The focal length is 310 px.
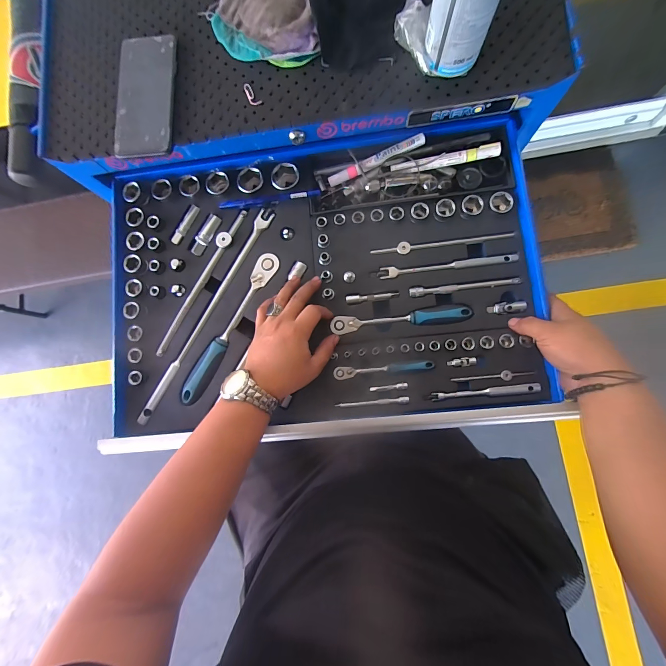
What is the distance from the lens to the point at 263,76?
39.2 centimetres

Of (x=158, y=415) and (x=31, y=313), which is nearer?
(x=158, y=415)

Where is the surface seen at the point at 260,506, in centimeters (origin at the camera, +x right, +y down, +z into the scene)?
(-10.4, 24.8, 44.5)

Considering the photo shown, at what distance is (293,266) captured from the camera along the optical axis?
450 mm

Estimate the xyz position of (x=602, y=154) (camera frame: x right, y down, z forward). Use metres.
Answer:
(1.085, -0.717, 1.252)

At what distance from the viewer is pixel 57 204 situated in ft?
3.511

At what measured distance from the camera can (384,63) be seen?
38.1 cm

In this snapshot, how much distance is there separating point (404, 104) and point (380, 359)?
31.7 cm

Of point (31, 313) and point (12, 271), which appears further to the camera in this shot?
point (31, 313)

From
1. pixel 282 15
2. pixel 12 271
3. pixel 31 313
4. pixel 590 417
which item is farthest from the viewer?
pixel 31 313

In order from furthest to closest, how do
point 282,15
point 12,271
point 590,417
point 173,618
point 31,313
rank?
point 31,313 > point 12,271 > point 282,15 > point 590,417 > point 173,618

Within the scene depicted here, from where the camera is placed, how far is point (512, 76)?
0.367m

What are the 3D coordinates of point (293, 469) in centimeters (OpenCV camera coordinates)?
(-5.7, 19.6, 44.7)

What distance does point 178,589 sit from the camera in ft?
1.003

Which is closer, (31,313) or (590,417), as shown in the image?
(590,417)

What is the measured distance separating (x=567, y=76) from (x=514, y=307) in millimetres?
270

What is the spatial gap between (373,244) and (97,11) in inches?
19.33

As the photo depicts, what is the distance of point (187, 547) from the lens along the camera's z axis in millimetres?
308

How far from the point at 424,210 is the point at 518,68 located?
181 millimetres

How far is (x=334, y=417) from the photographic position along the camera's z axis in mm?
416

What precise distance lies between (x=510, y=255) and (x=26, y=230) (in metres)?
1.429

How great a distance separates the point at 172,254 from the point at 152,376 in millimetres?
182

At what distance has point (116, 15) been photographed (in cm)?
42.1
